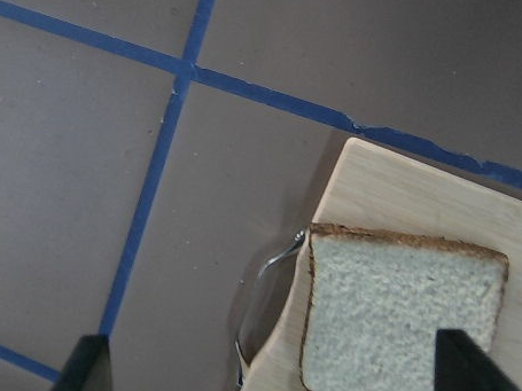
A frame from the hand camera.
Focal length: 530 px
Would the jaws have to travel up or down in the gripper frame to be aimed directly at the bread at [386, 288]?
It's down in the gripper's frame.

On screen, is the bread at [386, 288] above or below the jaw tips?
The bread at [386, 288] appears above the jaw tips in the photo.

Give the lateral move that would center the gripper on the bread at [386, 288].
About 7.3 centimeters to the right.

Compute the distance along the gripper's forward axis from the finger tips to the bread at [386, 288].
Estimated 12.9 centimeters.

